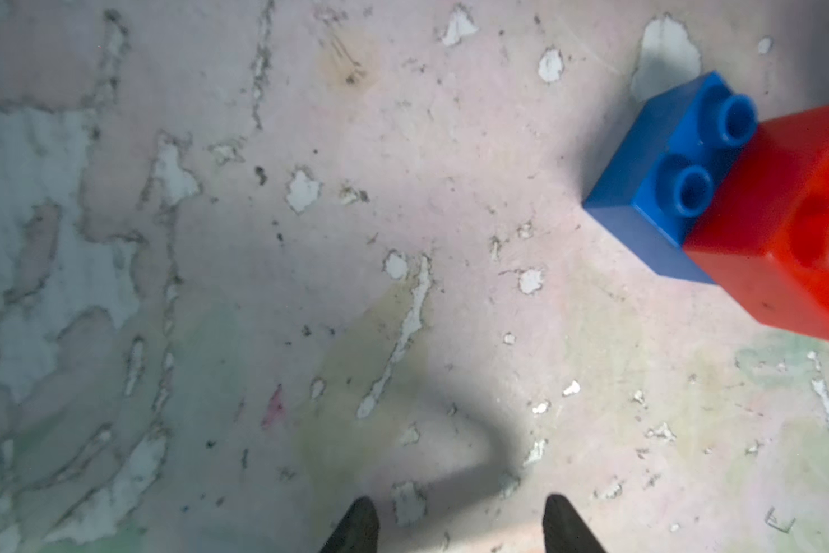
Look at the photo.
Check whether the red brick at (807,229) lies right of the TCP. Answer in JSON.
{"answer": true}
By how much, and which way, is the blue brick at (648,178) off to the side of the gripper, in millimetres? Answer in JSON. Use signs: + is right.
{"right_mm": 40}
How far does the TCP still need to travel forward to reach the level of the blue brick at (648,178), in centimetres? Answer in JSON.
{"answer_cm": 1.8}
